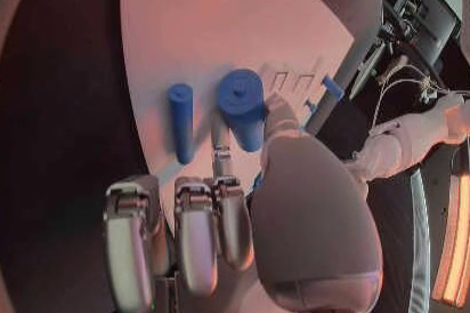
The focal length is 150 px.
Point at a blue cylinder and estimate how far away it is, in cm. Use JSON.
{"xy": [179, 96], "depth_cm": 7.5}
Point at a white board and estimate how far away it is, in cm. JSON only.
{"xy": [199, 2], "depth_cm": 6.1}
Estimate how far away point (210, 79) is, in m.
0.10
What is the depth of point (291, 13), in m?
0.11
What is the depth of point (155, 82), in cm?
7.2
